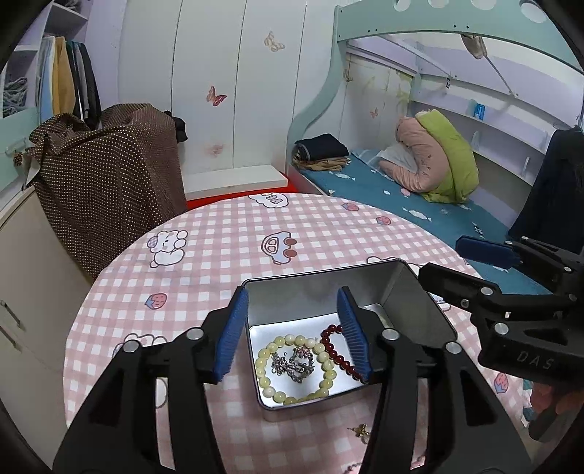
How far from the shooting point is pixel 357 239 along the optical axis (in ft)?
1.07

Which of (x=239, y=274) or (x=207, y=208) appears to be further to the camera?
(x=207, y=208)

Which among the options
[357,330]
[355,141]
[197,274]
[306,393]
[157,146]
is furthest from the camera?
[355,141]

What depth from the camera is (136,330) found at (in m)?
0.17

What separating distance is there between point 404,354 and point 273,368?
0.440ft

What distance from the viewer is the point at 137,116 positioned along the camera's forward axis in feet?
1.80

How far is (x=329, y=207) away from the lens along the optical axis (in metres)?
0.40

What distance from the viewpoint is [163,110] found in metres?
1.02

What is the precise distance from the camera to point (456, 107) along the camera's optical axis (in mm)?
1170

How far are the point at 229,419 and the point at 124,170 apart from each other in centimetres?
67.5

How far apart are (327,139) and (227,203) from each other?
1185 millimetres

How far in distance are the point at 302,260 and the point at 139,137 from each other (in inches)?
25.16

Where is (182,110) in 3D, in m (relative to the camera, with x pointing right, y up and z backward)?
(-0.655, 0.741, -1.075)

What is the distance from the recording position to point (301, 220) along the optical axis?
358mm

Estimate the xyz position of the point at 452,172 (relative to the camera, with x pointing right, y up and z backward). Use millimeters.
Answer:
(980, 382, -1082)

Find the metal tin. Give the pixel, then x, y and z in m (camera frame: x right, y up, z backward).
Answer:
(420, 303), at (0.110, -0.059, -0.164)

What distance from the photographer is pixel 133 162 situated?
51.8 centimetres

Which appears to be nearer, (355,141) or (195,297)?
(195,297)
